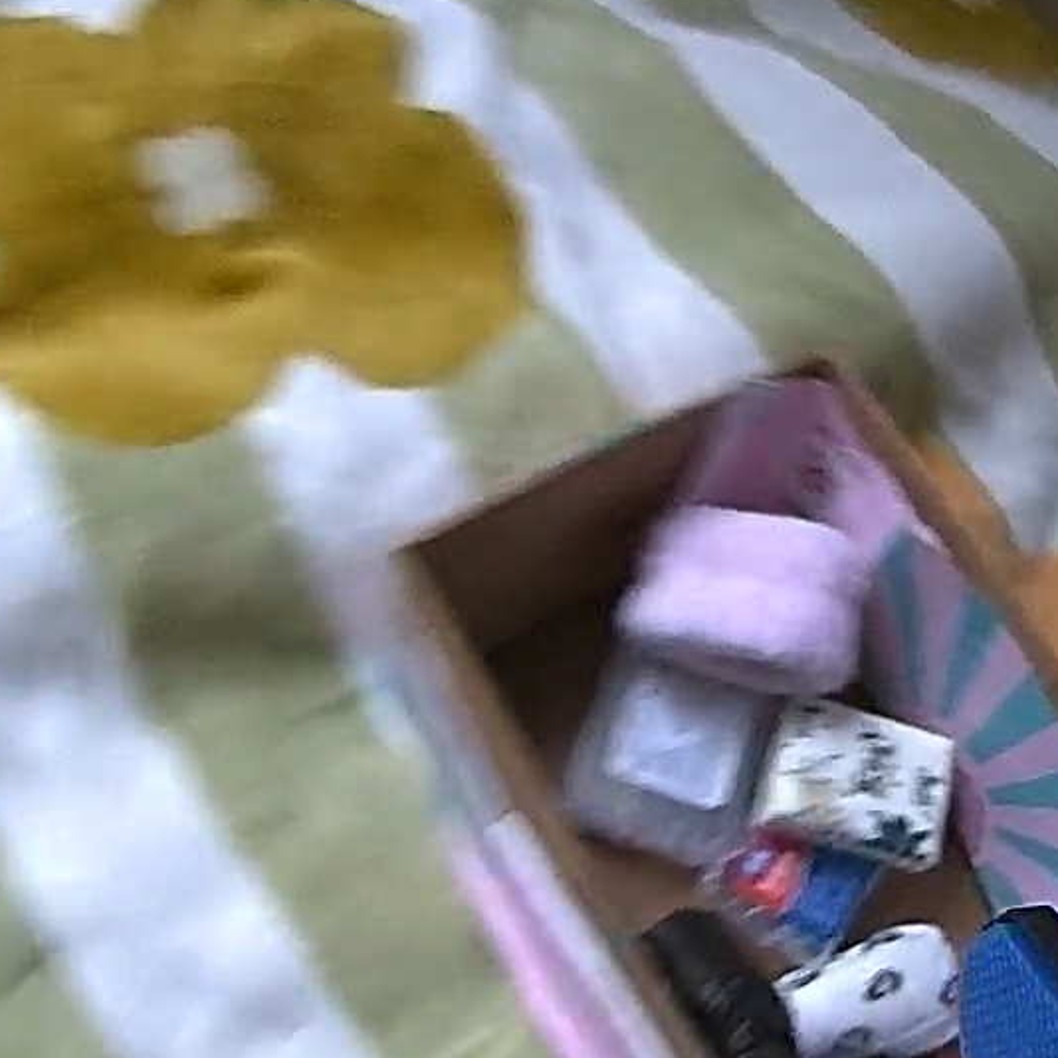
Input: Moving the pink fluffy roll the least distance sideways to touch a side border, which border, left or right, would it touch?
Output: right
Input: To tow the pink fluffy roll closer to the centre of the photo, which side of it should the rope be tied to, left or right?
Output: left
